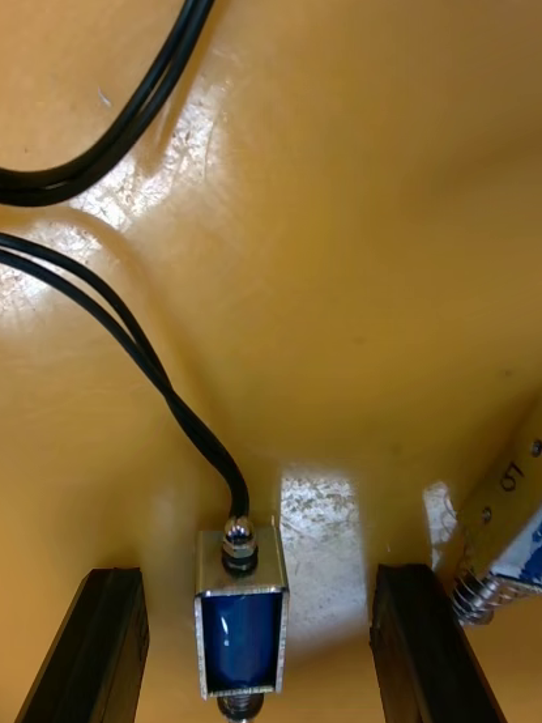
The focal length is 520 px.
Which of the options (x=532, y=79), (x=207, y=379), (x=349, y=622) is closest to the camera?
(x=532, y=79)

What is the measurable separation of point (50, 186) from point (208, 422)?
0.144 feet

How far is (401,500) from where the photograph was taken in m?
0.093

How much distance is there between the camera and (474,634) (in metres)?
0.106

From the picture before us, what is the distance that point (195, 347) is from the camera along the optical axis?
0.082 m

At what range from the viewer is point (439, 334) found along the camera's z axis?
0.258 ft

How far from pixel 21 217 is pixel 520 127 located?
0.070m

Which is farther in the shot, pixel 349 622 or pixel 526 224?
pixel 349 622

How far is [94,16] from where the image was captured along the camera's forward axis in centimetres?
6.2

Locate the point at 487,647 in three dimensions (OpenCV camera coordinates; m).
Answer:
(0.045, 0.059, 0.108)

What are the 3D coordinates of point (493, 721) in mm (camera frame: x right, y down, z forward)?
(29, 47, 69)

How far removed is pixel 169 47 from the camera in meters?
0.061

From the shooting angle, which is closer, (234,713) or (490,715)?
(490,715)

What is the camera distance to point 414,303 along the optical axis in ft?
0.252

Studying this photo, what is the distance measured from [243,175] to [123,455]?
0.052 metres

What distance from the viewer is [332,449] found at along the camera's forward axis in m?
0.089

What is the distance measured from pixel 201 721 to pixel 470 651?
2.97 inches
